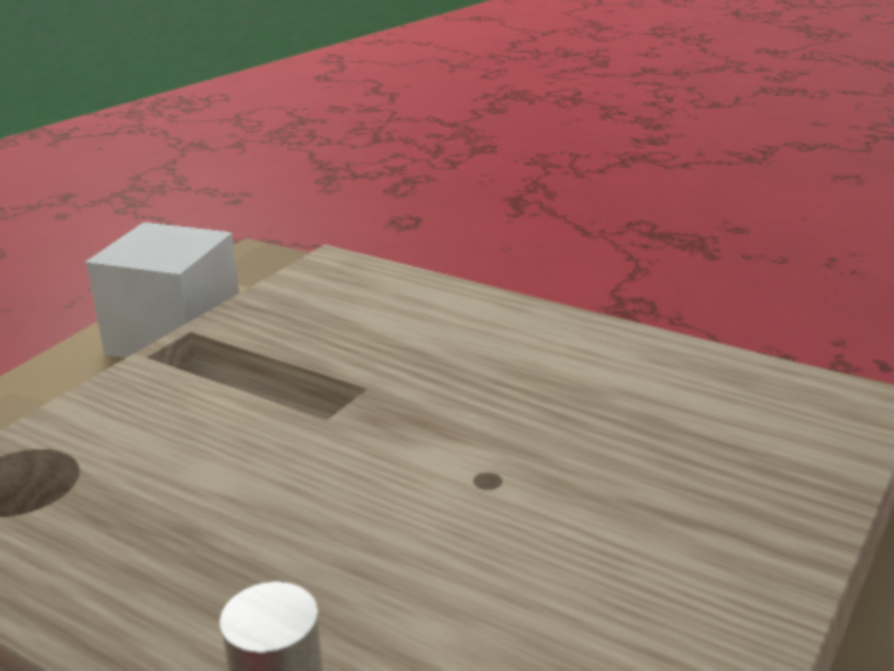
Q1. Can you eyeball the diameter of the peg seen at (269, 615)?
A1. 0.6 inches

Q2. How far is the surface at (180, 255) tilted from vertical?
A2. 90 deg

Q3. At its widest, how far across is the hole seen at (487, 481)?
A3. 0.3 inches

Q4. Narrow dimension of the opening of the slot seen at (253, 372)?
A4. 0.7 inches

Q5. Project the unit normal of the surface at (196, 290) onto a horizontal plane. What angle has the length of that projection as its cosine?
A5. 0 deg

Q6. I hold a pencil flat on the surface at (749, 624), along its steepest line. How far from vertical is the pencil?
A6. 90 deg

